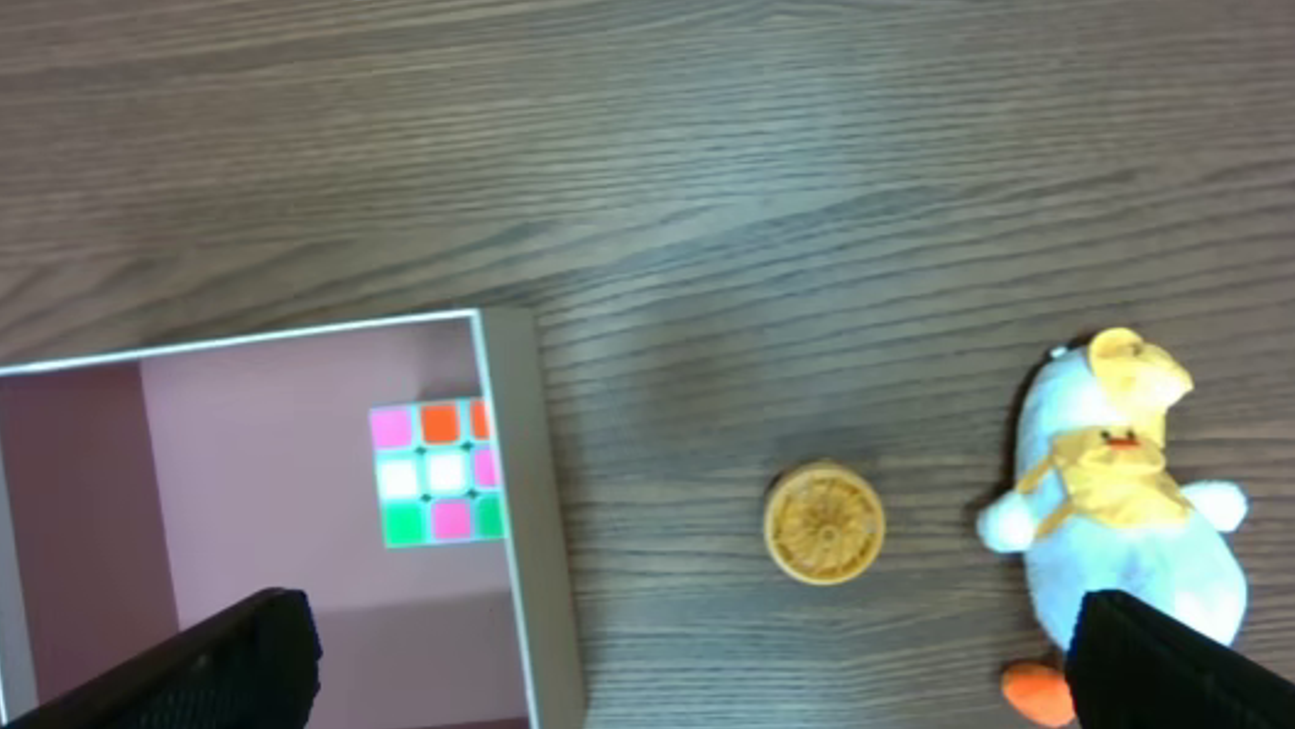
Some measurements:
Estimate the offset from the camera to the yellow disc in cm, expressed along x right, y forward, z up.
(6.1, 33.6, -7.7)
